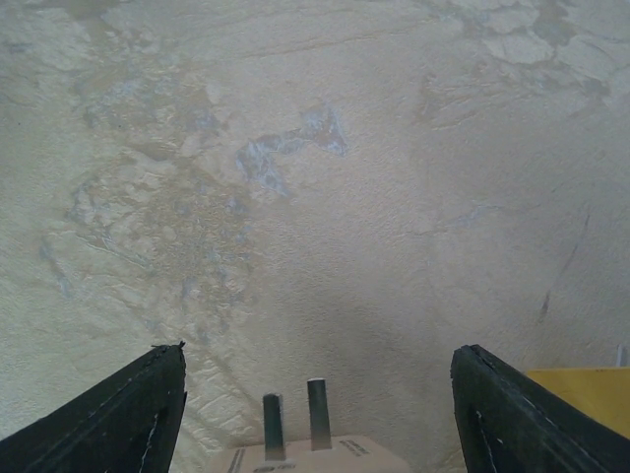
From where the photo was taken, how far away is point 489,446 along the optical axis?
3.25 inches

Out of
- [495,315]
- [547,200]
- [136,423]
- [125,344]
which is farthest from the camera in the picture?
[547,200]

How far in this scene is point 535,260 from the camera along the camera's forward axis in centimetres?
18.1

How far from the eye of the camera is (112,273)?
0.511 ft

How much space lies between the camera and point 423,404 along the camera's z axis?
15.3cm

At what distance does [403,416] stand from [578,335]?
0.090 meters

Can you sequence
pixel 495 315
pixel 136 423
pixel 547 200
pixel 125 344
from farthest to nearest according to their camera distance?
pixel 547 200 → pixel 495 315 → pixel 125 344 → pixel 136 423

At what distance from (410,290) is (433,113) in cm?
9.7

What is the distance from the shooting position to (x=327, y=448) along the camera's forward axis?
0.130m

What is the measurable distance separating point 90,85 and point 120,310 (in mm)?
112

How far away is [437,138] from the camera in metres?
0.198

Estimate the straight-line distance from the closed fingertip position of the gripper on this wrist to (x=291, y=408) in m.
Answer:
0.062

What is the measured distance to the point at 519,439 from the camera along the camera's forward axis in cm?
7.0

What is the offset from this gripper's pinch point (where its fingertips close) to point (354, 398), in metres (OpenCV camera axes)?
(0.015, 0.031, 0.055)

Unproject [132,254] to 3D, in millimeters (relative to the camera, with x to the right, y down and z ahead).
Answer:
(-76, 8, 159)

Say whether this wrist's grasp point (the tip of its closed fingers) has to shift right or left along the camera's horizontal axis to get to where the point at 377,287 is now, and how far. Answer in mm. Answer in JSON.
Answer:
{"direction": "right", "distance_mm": 26}

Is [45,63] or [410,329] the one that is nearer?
[410,329]

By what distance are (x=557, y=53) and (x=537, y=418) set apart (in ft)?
0.799

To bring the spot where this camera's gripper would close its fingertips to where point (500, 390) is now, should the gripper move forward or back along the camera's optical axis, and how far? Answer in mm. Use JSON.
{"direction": "back", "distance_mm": 20}

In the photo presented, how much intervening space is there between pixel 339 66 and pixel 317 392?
16.3 cm

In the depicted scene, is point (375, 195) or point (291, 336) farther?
point (375, 195)

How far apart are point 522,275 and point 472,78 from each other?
11.4 centimetres

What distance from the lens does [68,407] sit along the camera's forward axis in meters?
0.065

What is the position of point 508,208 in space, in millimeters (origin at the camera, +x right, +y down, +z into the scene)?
(95, -13, 189)

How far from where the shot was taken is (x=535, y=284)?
177 millimetres

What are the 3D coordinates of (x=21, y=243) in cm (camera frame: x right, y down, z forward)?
(-12.0, 0.4, 15.6)

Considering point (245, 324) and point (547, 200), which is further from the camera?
point (547, 200)
